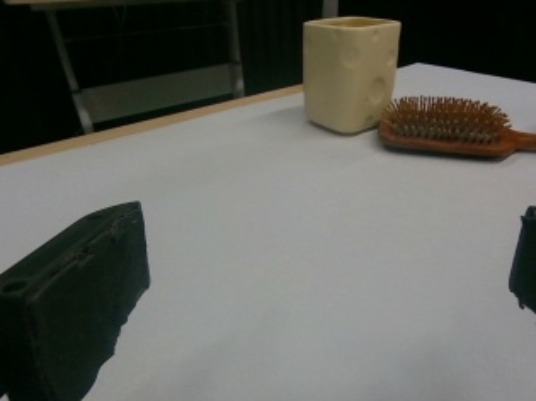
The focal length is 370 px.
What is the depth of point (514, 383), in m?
0.164
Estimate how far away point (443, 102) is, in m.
0.381
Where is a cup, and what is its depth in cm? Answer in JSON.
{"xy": [351, 43], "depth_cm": 35.6}
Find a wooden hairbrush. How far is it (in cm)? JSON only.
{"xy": [427, 123], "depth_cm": 35.7}
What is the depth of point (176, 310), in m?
0.204
